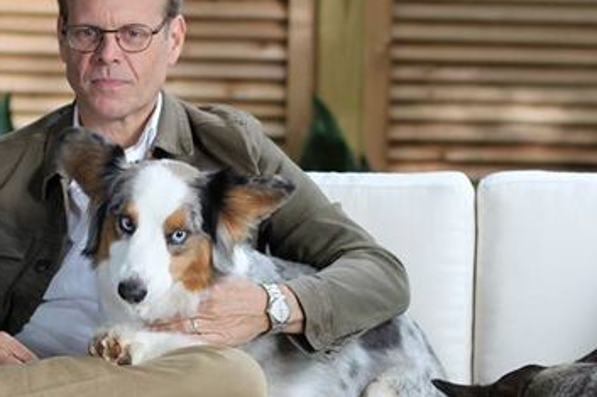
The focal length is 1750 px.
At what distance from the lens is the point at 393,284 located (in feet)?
9.69

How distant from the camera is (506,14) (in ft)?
17.4

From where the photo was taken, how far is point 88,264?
9.45ft

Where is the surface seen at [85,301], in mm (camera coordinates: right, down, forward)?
(-353, 171, 2910)

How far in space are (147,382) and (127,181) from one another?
1.08ft

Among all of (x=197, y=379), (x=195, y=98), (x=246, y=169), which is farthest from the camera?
(x=195, y=98)

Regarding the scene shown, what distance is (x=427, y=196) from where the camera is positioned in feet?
10.5

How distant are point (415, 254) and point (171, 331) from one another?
61 centimetres

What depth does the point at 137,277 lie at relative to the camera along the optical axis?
2635 millimetres

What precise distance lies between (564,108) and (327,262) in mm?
2418

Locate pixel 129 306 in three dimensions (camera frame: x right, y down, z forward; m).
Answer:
(-0.26, 0.17, 2.69)

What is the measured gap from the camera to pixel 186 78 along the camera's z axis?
5.35 metres

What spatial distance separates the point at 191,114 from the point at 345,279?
0.45 metres

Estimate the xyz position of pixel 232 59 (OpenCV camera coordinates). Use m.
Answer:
(-0.20, -0.42, 5.35)

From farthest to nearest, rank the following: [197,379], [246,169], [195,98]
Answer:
[195,98], [246,169], [197,379]

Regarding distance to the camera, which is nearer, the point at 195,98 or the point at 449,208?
the point at 449,208

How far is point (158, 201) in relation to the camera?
268 centimetres

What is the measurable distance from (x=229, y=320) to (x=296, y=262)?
33 centimetres

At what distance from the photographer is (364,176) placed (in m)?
3.27

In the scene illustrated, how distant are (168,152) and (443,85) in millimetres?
2427

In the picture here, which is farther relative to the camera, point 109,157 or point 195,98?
point 195,98

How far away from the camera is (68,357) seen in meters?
2.62

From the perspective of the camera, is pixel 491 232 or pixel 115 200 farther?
pixel 491 232
